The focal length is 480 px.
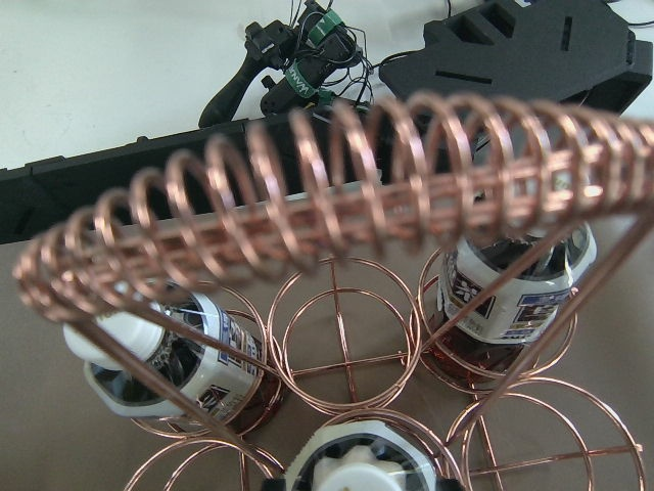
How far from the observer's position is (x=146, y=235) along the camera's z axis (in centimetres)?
6.5

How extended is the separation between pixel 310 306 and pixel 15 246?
277mm

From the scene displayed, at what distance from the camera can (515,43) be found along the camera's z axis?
1.532ft

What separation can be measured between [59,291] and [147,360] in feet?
0.42

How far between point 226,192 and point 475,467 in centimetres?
33.2

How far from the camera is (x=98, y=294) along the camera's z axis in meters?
0.07

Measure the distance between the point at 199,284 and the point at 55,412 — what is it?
0.38 metres

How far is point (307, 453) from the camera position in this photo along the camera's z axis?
184mm

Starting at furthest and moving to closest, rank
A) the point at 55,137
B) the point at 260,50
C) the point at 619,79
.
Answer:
the point at 55,137 > the point at 260,50 > the point at 619,79

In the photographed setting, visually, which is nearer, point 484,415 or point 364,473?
point 364,473

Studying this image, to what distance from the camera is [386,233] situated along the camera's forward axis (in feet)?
0.22

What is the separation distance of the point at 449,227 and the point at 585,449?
330 millimetres

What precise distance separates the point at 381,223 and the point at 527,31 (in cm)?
49.8

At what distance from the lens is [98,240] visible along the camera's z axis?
2.61 inches

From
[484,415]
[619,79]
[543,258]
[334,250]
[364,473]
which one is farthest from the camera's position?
[619,79]

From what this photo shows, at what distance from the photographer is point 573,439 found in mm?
337

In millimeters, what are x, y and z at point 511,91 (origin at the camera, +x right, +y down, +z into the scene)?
(170, -145, 438)

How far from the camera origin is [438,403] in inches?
13.86

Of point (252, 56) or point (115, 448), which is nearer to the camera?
point (115, 448)

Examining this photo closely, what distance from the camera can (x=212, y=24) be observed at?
2.211 ft

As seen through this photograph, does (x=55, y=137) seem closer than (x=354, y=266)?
No

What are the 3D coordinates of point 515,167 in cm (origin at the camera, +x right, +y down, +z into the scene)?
(2.7, -1.2, 6.8)

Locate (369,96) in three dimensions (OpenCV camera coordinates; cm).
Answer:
(5.2, -18.8, 58.9)
